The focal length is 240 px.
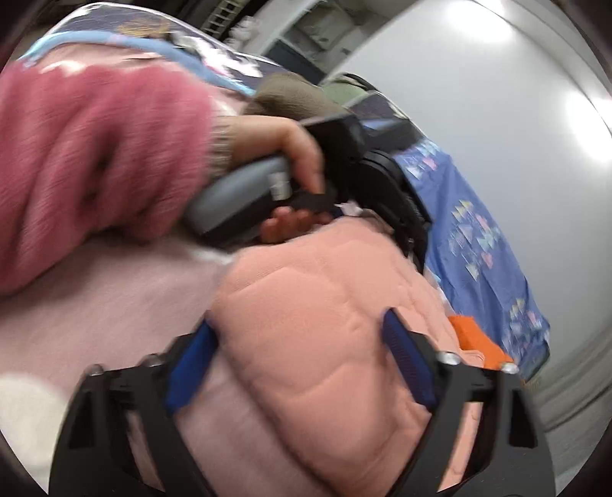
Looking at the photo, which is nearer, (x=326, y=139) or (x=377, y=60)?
(x=326, y=139)

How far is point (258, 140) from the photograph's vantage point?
0.138m

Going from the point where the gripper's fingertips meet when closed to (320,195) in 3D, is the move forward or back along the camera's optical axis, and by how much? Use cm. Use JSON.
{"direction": "forward", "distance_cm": 4.5}

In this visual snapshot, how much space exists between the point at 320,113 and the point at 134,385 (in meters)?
0.406

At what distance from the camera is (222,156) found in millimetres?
126

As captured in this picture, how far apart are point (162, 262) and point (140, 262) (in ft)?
0.043

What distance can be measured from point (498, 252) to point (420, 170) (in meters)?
0.584

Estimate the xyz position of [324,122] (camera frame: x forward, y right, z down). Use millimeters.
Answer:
(145, 16, -87)

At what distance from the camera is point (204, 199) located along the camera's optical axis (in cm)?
12.8

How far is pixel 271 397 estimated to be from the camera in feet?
0.279

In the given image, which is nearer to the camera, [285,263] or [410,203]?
[285,263]

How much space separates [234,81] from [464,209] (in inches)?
43.96

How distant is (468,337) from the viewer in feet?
1.411

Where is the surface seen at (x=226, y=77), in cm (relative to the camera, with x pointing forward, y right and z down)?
(44.8, -18.9, -42.6)

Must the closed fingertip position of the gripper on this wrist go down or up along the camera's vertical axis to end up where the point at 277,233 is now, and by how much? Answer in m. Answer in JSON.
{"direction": "up", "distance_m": 0.047}

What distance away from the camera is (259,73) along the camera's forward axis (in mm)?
611

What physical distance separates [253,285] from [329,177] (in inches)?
4.63

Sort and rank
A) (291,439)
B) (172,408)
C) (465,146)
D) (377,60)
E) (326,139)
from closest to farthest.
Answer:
1. (172,408)
2. (291,439)
3. (326,139)
4. (465,146)
5. (377,60)

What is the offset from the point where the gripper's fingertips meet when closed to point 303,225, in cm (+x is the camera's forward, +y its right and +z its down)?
(4.3, 0.0, -5.4)

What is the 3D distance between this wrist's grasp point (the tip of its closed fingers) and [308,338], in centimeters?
3.4

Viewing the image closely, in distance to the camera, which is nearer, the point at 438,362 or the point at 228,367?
the point at 438,362

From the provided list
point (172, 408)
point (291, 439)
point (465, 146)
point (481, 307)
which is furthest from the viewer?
point (465, 146)

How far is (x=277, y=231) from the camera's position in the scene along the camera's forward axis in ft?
0.534

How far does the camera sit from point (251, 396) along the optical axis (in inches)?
3.83

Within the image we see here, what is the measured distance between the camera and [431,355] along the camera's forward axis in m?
0.072

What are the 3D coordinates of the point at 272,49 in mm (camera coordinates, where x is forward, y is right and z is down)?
(2012, -353, -2339)

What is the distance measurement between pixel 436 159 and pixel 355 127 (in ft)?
3.839
